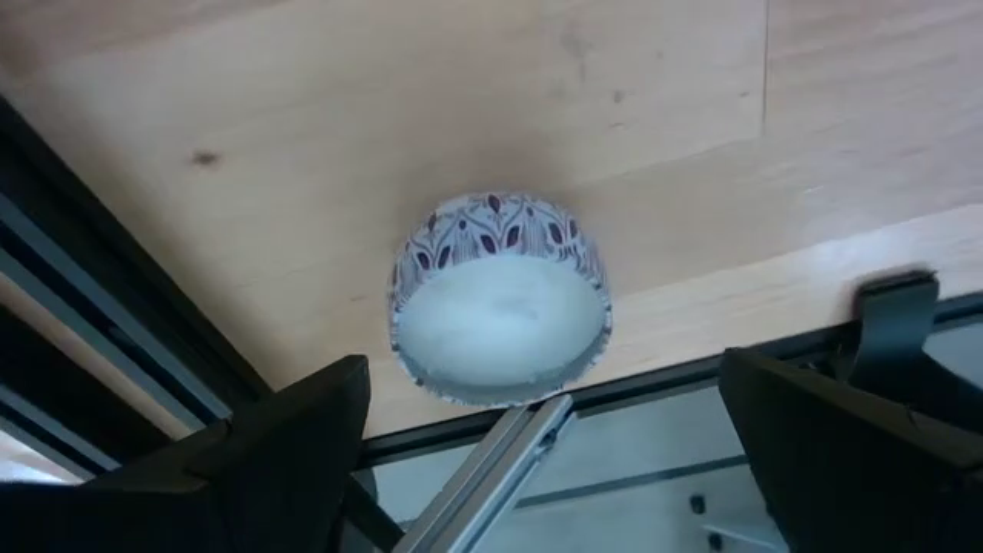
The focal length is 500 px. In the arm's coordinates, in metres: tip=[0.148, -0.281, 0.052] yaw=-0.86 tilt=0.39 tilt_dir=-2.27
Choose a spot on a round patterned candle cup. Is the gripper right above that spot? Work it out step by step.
Round patterned candle cup: pixel (499, 298)
Spot straight below the gripper: (528, 290)
Gap right in the image ≈ -0.008 m
Gap up in the image ≈ -0.003 m
Image right, in the arm's axes = (cos(yaw), sin(yaw)) = (cos(-0.86), sin(-0.86)) = (0.652, -0.758)
Image up, in the arm's axes = (-sin(yaw), cos(yaw)) = (0.758, 0.652)
Move = gap right · image right + gap up · image up = -0.008 · (0.652, -0.758) + (-0.003) · (0.758, 0.652) = (-0.007, 0.004) m
New position = tip + move = (0.148, -0.281) + (-0.007, 0.004) = (0.141, -0.277) m
Length of the move = √((-0.007)² + 0.004²) = 0.008 m
Lined up (within 0.02 m)? 0.008 < 0.02, so yes
